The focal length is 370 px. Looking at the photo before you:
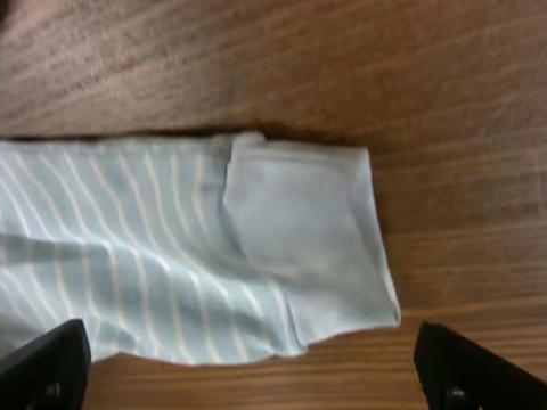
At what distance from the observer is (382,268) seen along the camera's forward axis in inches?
4.38

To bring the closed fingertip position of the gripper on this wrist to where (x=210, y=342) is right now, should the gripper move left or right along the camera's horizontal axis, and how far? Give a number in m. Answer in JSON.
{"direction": "left", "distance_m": 0.019}

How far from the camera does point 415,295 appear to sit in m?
0.118

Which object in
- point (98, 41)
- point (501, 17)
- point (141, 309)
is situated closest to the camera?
point (501, 17)

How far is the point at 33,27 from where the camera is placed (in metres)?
0.102

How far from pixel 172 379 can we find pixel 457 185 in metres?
0.149

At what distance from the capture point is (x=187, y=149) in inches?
4.21

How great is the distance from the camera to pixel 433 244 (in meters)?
0.108

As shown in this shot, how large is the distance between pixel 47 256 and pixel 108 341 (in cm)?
4.3

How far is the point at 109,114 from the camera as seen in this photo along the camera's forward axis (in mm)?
110

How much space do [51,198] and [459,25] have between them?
0.131 m

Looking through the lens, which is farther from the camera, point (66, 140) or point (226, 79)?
point (66, 140)

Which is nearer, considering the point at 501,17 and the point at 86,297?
the point at 501,17

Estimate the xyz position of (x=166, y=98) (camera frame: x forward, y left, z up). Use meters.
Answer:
(0.104, 0.030, 0.030)

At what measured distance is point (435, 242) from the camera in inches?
4.23

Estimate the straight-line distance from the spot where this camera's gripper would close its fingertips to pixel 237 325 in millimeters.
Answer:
36

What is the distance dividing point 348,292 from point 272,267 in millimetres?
24

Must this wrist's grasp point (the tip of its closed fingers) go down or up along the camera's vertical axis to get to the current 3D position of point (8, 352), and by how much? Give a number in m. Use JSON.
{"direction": "down", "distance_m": 0.045}

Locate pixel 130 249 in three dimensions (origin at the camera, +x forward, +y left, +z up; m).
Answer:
(0.126, 0.050, -0.016)

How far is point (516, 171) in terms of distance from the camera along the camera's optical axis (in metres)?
0.093

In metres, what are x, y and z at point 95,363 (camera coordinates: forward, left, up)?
(0.181, 0.089, -0.080)

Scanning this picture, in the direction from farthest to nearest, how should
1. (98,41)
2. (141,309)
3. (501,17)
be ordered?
(141,309), (98,41), (501,17)

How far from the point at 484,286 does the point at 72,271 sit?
0.144 m

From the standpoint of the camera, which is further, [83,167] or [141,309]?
[141,309]

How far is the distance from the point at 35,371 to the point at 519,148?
4.62 inches

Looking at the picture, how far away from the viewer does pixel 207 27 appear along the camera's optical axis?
0.092 metres

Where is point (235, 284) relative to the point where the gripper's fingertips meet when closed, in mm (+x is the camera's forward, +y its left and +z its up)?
(27, 9, 8)
